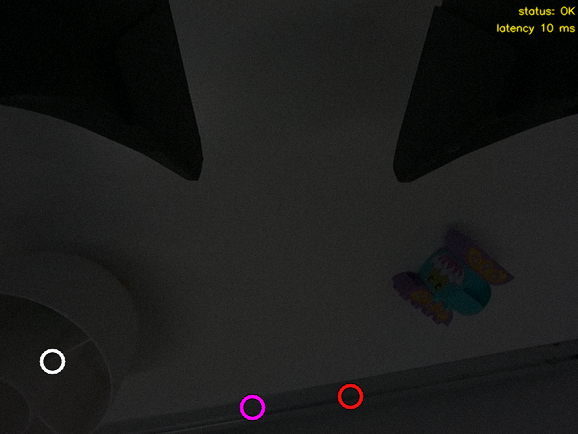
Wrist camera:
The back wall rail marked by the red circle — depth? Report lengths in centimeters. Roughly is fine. 42 centimeters
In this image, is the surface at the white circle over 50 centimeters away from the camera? no
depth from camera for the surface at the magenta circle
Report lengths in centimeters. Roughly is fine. 41 centimeters
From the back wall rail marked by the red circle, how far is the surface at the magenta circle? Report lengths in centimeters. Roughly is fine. 12 centimeters
